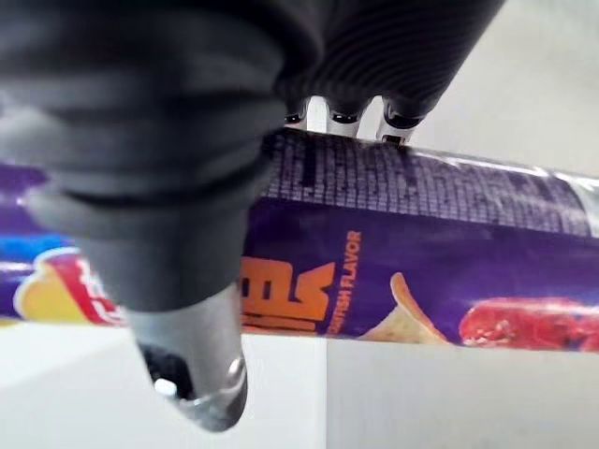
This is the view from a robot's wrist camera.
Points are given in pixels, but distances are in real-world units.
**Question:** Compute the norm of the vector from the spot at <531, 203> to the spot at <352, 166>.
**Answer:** 5.6 cm

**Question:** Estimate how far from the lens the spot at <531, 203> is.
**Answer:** 8.6 cm

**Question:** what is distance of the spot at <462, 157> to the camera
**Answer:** 9.6 cm

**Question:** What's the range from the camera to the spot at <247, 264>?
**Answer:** 7.9 cm

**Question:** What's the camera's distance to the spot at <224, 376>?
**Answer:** 7.1 cm

